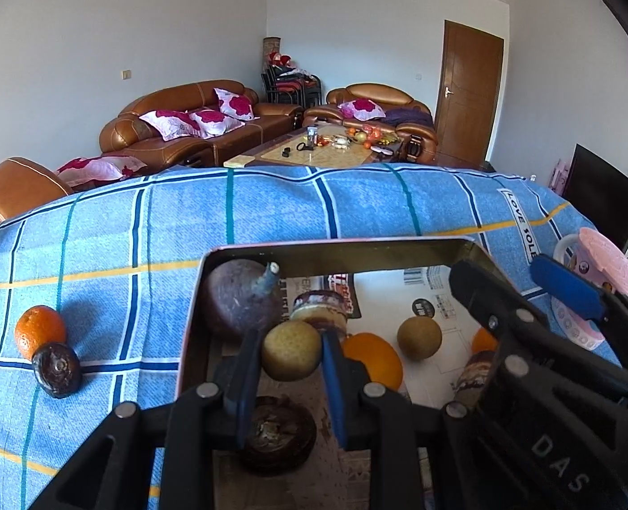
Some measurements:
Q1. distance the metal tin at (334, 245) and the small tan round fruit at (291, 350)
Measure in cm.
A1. 8.8 centimeters.

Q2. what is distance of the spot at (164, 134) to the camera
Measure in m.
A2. 1.669 meters.

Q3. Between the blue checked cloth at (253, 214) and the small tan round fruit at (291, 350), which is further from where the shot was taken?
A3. The blue checked cloth.

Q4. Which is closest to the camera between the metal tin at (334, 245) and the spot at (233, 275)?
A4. The spot at (233, 275).

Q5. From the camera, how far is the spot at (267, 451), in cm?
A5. 9.4 centimeters.

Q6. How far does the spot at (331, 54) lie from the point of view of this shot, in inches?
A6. 127.8 inches.

